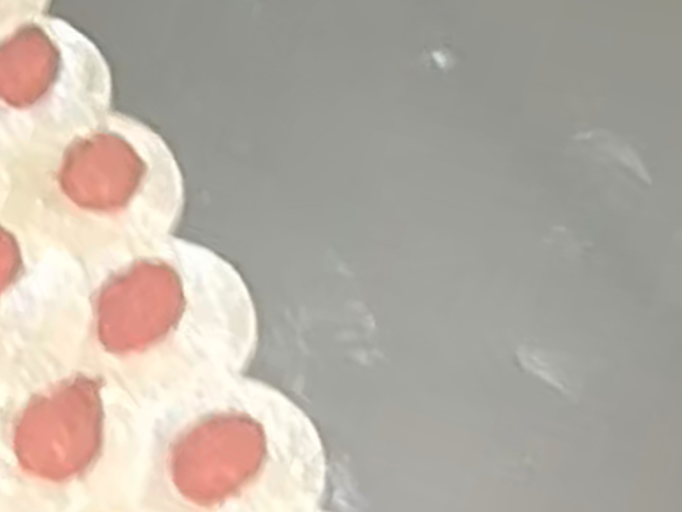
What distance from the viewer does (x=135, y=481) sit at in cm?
56.1

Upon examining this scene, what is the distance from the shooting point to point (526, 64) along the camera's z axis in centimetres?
68.6

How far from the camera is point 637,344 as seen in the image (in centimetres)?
63.0

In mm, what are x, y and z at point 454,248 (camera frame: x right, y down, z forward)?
(53, -4, 636)

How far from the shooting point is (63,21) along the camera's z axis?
2.187ft

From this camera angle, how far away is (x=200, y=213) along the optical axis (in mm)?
627

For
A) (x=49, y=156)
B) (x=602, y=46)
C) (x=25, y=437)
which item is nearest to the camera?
(x=25, y=437)

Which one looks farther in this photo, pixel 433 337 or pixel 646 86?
pixel 646 86

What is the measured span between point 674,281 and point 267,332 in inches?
7.50

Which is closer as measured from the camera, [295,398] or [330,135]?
[295,398]

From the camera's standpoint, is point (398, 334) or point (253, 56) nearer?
point (398, 334)

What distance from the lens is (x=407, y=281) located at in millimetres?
626

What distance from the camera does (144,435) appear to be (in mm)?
570

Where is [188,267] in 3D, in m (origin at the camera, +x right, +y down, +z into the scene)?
(-0.069, 0.005, 0.609)

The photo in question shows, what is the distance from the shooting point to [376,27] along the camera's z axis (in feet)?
2.284

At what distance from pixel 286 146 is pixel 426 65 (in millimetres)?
87

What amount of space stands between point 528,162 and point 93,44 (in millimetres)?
219

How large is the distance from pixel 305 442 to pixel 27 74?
0.728ft

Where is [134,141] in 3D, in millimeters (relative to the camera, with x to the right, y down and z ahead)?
(-98, -54, 639)

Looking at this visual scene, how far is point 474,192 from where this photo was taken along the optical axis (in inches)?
25.65

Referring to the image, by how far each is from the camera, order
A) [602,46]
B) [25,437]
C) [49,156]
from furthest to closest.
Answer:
[602,46] → [49,156] → [25,437]

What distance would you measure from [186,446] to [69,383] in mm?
58

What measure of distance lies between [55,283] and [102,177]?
2.10 inches
